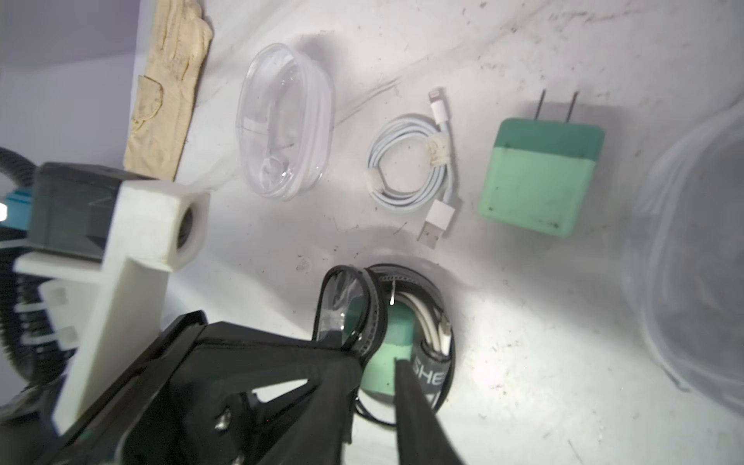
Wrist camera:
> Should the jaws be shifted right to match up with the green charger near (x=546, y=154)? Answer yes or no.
Yes
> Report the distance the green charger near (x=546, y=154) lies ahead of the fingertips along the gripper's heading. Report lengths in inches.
2.2 inches
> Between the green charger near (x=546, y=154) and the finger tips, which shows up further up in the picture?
The green charger near (x=546, y=154)
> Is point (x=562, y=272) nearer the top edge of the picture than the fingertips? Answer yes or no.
Yes
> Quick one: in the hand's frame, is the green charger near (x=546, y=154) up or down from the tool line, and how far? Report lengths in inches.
Up 2.5 inches
